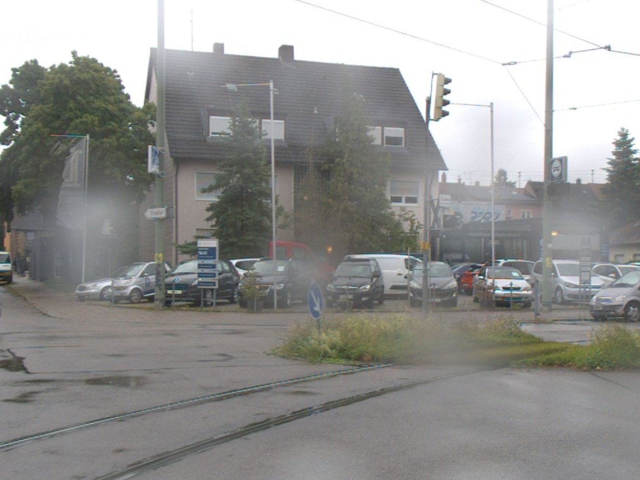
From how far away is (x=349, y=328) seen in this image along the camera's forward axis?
14771 mm

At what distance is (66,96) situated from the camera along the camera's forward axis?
4414 centimetres

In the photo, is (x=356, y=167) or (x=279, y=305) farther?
(x=356, y=167)

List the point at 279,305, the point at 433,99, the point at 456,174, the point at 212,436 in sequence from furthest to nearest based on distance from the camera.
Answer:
the point at 279,305, the point at 456,174, the point at 433,99, the point at 212,436

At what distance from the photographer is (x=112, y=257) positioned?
64713mm

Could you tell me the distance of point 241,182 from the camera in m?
41.9

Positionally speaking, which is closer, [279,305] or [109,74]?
[279,305]

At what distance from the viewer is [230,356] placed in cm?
1398

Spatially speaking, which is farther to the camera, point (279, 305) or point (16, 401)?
point (279, 305)

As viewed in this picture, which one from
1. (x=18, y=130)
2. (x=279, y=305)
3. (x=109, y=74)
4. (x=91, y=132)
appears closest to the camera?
(x=279, y=305)

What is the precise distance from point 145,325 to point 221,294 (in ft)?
33.3

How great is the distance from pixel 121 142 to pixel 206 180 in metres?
6.60

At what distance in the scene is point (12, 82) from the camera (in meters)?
48.4

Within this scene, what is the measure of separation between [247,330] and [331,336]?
5995mm

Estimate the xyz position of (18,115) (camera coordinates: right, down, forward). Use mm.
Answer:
(-16187, -6361, 46959)

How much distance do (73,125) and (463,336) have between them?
29.1 metres

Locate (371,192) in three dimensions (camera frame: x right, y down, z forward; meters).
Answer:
(2.73, -2.41, 46.67)

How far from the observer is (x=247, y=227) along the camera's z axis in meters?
42.1

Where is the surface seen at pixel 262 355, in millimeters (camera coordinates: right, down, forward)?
(-948, 1806, 14284)

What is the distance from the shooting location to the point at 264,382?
11.1 metres

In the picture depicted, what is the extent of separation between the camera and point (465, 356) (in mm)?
13436

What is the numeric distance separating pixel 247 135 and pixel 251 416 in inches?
1383

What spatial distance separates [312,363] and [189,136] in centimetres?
3466
